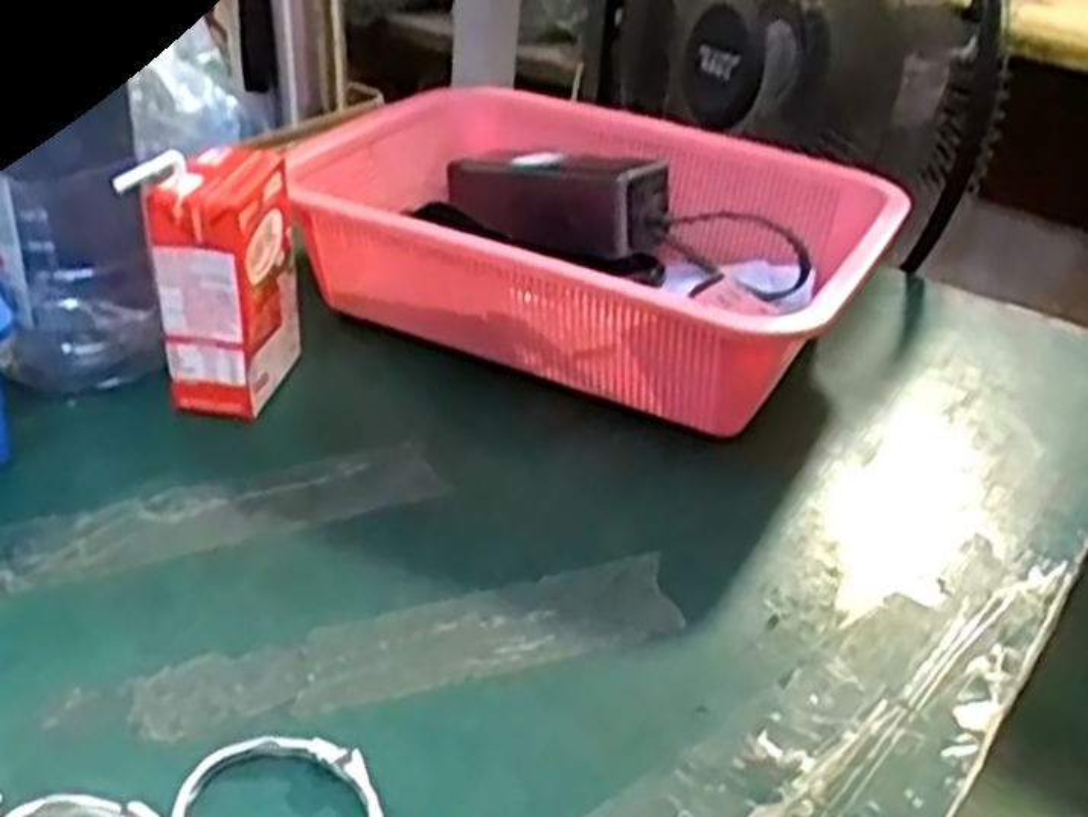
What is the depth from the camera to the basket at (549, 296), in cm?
61.5
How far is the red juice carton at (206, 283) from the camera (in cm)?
53.0
